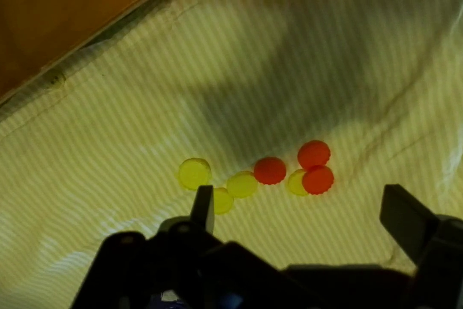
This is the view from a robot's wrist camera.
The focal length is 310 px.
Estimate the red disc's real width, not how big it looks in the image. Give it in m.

0.031 meters

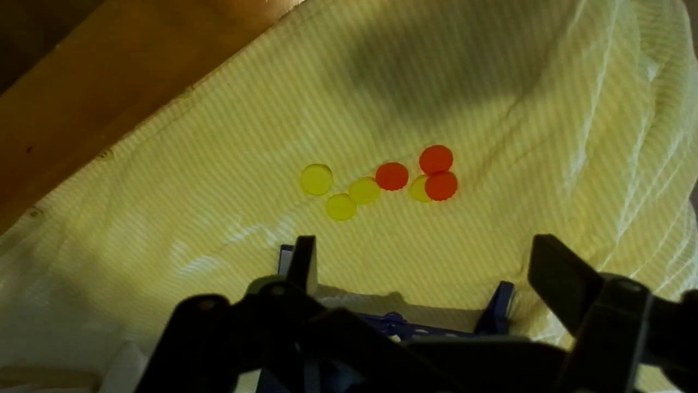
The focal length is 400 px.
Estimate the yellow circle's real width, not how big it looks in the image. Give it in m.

0.034 meters

